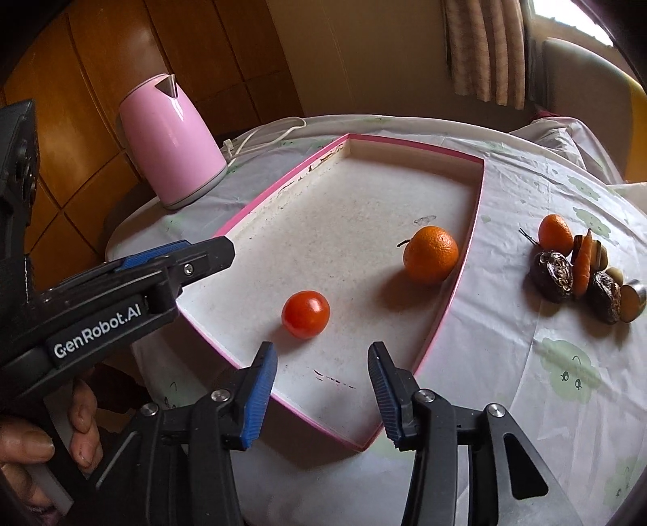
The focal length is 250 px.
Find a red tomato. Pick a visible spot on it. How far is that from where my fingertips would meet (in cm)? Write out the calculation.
Where the fingertips would meet: pixel (323, 351), depth ≈ 12.9 cm
Red tomato: pixel (305, 314), depth ≈ 13.8 cm
Ahead = object depth - fingertip depth = 13.8 - 12.9 = 0.9 cm
Right of the fingertips ≈ -1.0 cm
Down from the fingertips ≈ -1.9 cm
Total distance = sqrt(ahead^2 + right^2 + down^2) = sqrt(0.9^2 + (-1.0)^2 + (-1.9)^2) = 2.3 cm
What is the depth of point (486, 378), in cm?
11.7
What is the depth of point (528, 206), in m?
0.193
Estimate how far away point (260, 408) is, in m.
0.082
